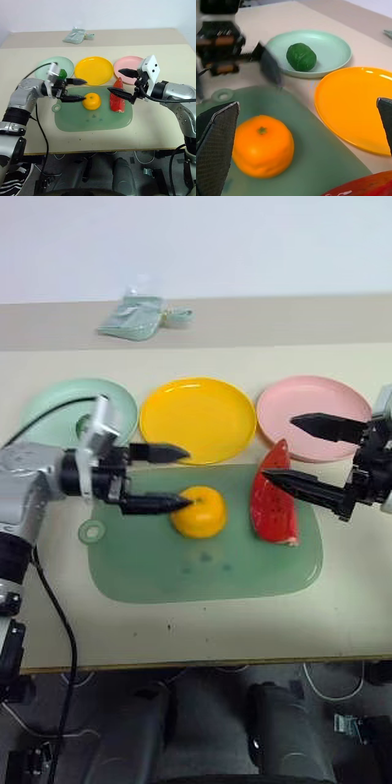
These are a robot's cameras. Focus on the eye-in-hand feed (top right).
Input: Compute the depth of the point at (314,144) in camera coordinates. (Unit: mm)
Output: 274 millimetres
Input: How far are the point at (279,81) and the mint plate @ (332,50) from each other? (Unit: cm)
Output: 25.0 centimetres
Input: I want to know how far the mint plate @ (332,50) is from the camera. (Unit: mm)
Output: 475 millimetres
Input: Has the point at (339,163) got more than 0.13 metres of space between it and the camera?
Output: Yes
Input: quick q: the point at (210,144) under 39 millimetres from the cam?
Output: No
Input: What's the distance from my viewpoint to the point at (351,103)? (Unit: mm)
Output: 339 millimetres
